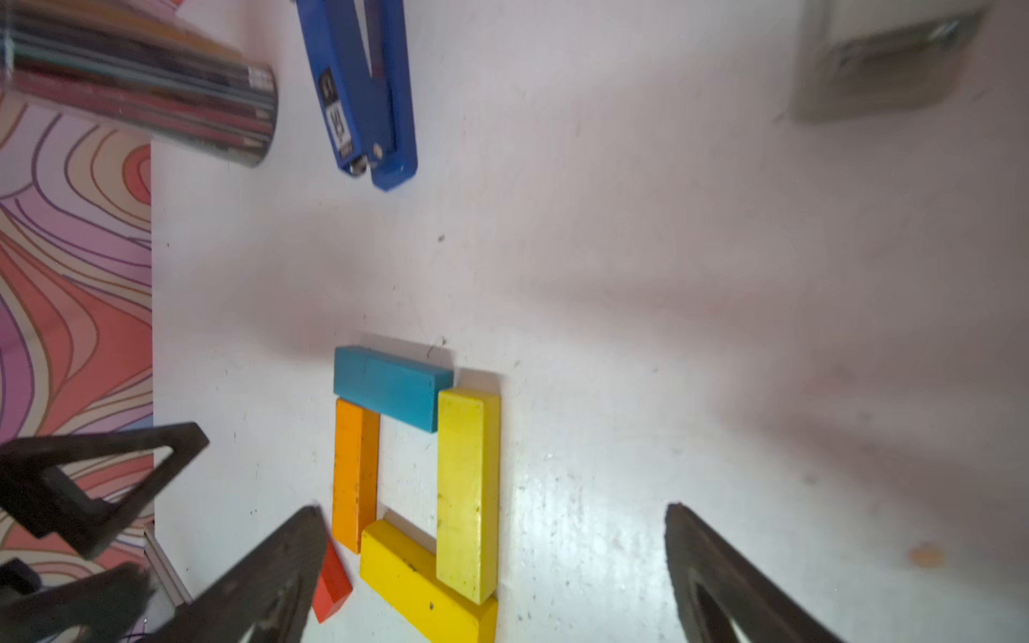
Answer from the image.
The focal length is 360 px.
The span of the orange block at x=355, y=476 along its longest direction is 8.6cm.
Of the yellow painted wooden block at x=469, y=409 and the orange block at x=355, y=476, the one sitting further away is the orange block.
The Euclidean distance from the yellow painted wooden block at x=469, y=409 to the orange block at x=355, y=476 measures 10.8cm.
In this image, the depth of the blue stapler at x=366, y=101 is roughly 19.3cm.
The real width of the yellow painted wooden block at x=469, y=409 is roughly 3.1cm.
